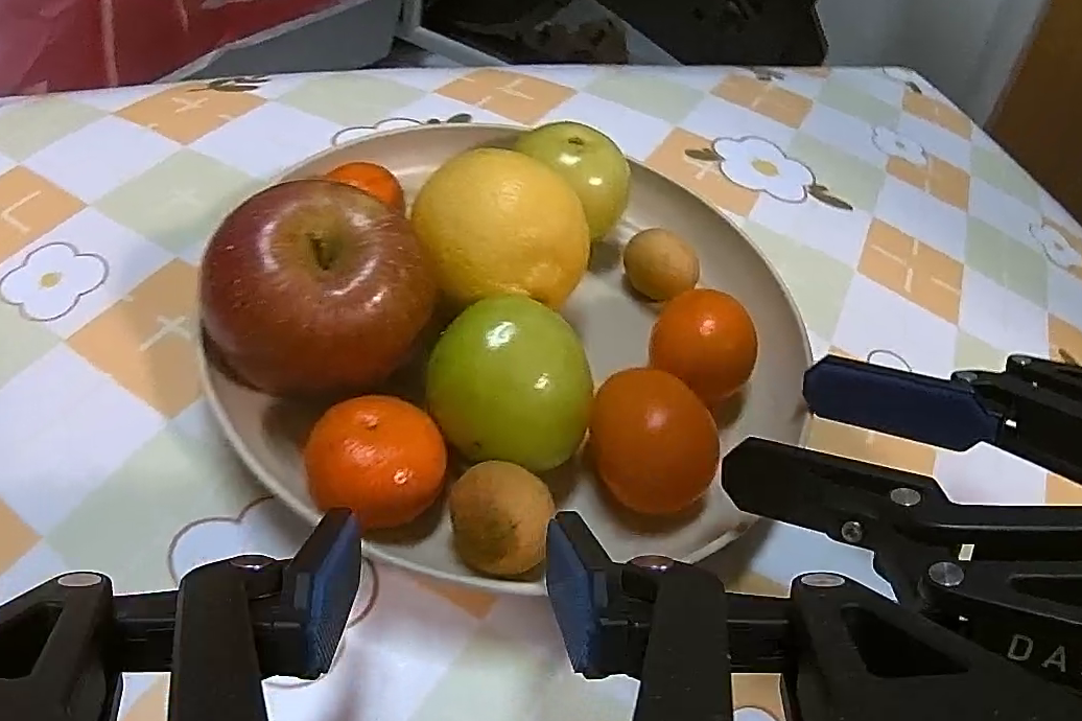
Query: width check, the big red apple at (316,285) vs 4 cm: is it wider
Result: Yes
Query: Does the green apple at (508,379) stretch wider than 7.5 cm?
Result: No
Query: From where this photo was taken, how far away is the lemon at (496,219)?
Result: Roughly 22.4 cm
Query: Could you tell me how far apart the shallow beige plate at (264,427) and the green apple at (508,379) really are?
Result: Roughly 7.1 cm
